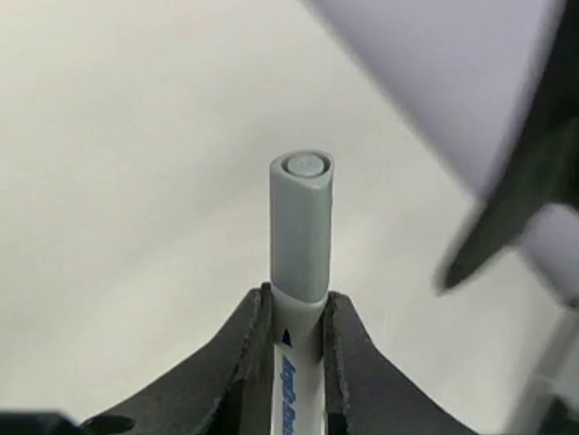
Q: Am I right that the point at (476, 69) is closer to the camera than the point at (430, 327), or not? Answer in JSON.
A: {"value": false}
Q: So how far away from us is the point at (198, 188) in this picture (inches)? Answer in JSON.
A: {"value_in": 24.6}
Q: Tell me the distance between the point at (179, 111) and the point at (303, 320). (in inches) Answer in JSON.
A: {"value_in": 21.4}
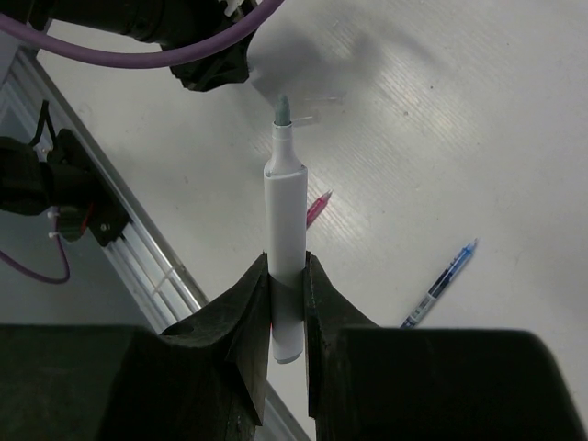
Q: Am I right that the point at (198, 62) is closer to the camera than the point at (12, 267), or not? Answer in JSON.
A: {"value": true}
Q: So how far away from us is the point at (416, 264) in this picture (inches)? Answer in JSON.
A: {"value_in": 13.6}
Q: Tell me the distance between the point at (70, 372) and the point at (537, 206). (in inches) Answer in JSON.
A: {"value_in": 13.7}
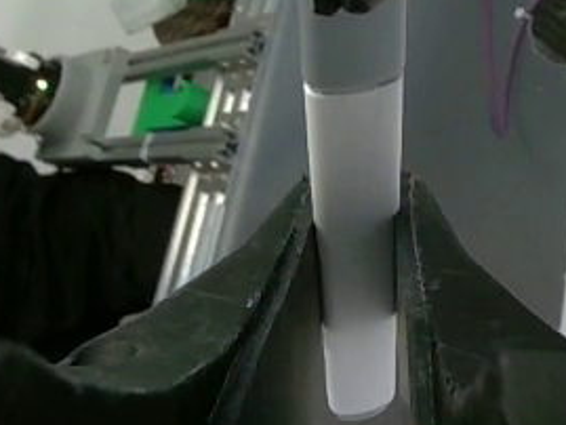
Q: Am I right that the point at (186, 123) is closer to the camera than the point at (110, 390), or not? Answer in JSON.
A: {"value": false}
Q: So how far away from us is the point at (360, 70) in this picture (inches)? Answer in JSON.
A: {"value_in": 4.2}
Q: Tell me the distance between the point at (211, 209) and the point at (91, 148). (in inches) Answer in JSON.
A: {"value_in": 9.9}
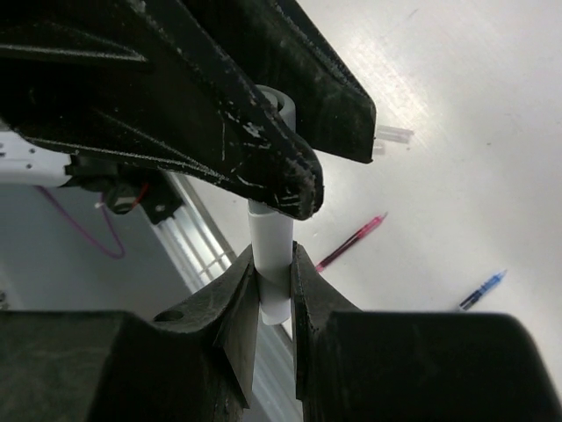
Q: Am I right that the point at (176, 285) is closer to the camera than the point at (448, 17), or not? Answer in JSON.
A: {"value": false}
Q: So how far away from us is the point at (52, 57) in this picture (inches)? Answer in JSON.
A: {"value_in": 2.6}
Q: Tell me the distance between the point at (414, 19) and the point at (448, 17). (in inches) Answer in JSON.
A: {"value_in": 1.5}
